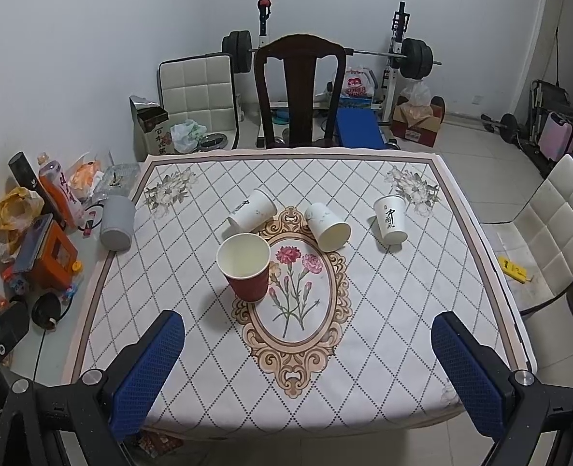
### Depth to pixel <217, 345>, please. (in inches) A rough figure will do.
Around 19 inches

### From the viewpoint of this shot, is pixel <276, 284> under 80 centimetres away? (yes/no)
Yes

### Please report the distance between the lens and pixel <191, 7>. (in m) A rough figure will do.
Around 1.53 metres

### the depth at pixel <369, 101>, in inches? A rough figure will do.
Around 81 inches

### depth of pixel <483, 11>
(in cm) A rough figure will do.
Around 161 centimetres

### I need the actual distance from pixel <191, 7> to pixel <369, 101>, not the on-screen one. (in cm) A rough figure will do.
Around 151 centimetres

